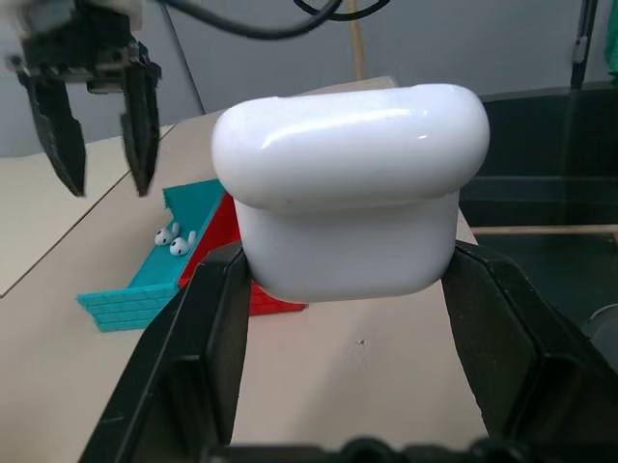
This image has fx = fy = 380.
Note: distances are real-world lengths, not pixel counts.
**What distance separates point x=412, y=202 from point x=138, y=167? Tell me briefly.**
Approximately 205 millimeters.

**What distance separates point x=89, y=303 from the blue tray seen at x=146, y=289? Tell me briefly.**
Approximately 41 millimeters.

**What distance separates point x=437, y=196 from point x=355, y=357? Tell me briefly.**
Approximately 134 millimeters.

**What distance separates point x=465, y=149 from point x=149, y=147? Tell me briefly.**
Approximately 210 millimeters.

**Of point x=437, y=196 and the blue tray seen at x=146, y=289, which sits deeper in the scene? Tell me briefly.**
the blue tray seen at x=146, y=289

